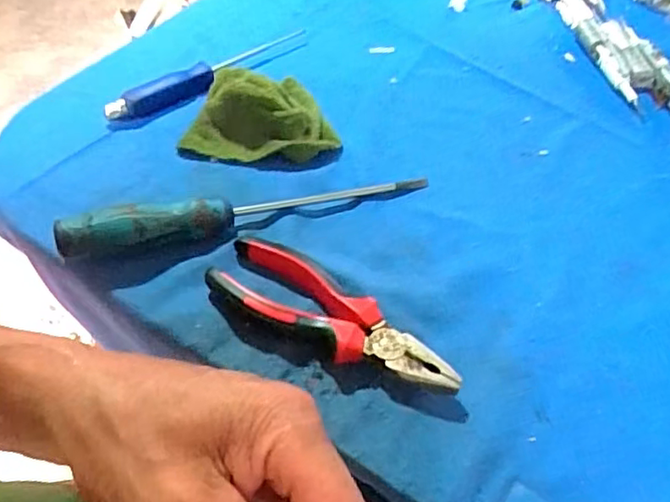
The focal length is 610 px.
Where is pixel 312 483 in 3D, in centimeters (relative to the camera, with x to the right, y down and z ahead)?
(-0.8, 7.9, 20.8)

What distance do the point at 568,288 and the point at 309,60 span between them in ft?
0.98

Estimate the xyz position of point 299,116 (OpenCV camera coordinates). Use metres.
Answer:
(-0.025, -0.098, 0.444)

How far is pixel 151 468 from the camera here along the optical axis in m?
0.20

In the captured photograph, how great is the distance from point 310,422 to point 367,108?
347mm

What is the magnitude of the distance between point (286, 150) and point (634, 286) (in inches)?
10.21

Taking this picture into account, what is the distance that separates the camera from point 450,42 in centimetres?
57.1

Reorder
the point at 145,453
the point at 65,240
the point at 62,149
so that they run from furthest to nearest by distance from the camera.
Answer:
the point at 62,149 > the point at 65,240 > the point at 145,453

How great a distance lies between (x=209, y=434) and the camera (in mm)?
208

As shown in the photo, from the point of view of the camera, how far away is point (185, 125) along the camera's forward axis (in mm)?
470

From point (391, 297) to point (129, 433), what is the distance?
0.698ft

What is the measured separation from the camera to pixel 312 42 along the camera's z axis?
0.56 metres

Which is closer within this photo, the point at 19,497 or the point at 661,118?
the point at 19,497

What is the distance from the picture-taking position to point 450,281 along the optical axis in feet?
1.32

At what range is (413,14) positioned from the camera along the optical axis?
1.973 ft

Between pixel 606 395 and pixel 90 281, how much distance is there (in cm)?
32.7

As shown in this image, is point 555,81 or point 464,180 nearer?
point 464,180

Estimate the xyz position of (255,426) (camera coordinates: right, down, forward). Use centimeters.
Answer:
(-2.8, 6.0, 21.1)

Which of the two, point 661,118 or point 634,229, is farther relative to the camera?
point 661,118

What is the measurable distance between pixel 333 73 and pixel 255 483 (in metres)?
0.40

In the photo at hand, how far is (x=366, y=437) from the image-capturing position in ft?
1.10

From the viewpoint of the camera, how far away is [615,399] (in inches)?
14.18

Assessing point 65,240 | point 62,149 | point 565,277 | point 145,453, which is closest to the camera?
point 145,453
